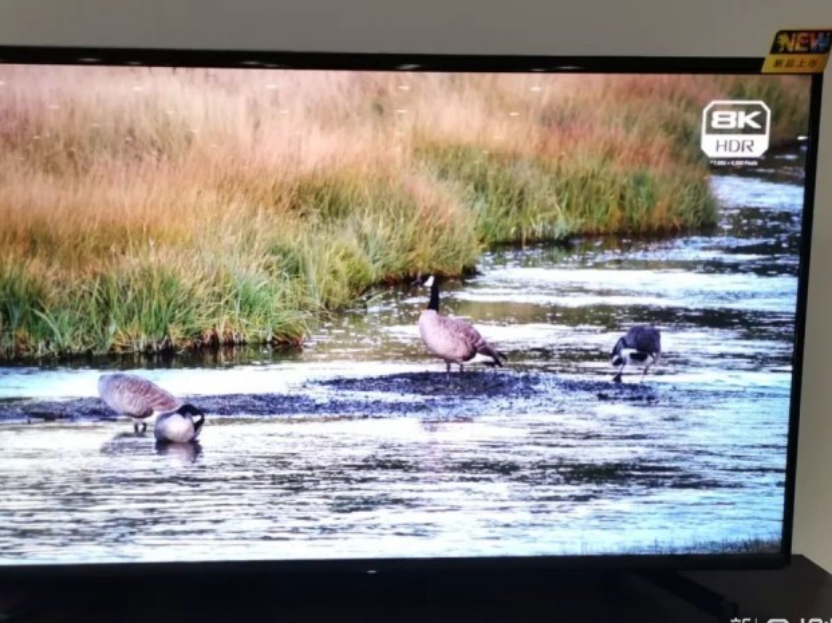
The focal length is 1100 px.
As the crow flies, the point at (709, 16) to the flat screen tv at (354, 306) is 1.10 metres.
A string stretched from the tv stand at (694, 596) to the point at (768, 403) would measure 0.45 metres.
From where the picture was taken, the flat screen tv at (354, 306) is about 2.31 metres away.
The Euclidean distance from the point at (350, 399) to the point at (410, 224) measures 0.39 metres.
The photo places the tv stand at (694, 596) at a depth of 2.41 metres.
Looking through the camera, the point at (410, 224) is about 2.30 metres away.
